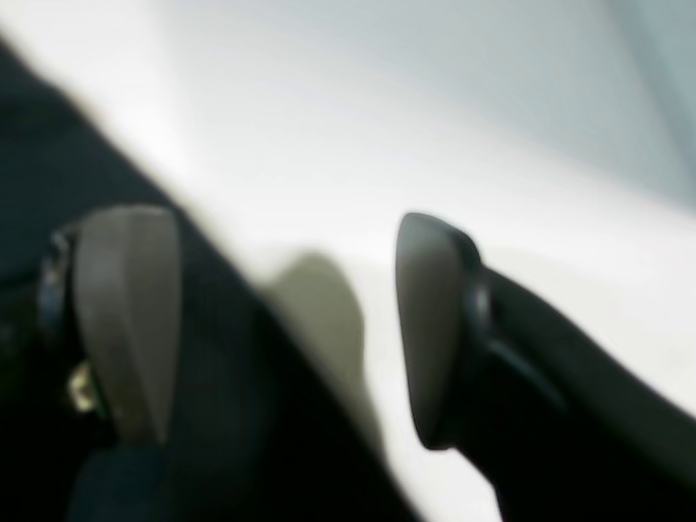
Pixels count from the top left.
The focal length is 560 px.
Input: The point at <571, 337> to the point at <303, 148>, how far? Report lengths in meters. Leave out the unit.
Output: 0.094
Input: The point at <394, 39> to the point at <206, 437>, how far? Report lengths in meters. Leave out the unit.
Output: 0.125
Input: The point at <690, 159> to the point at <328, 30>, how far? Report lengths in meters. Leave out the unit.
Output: 0.107
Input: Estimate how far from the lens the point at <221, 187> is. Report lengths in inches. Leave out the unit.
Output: 5.7
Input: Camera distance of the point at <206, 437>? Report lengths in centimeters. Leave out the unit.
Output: 10.8
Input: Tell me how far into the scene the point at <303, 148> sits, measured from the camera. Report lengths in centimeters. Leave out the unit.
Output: 15.2
